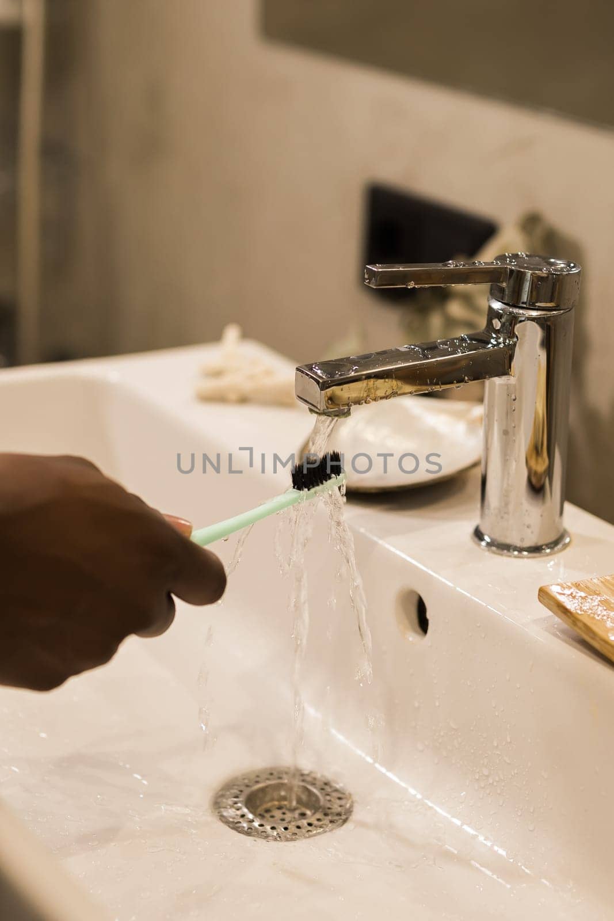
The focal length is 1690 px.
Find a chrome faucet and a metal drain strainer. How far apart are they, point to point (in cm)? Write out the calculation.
Chrome faucet: at (508, 388), depth ≈ 83.8 cm
Metal drain strainer: at (275, 808), depth ≈ 86.5 cm
Gap in the image plane ≈ 24.3 cm
Depth gap = 86.5 - 83.8 = 2.7 cm
Straight-line distance = sqrt(gap in the image plane^2 + depth gap^2) = sqrt(24.3^2 + 2.7^2) = 24.4 cm
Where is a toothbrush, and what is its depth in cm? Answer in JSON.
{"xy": [298, 494], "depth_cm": 81.0}
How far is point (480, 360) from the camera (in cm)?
81.4
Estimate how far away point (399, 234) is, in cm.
125.7
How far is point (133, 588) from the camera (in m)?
0.709
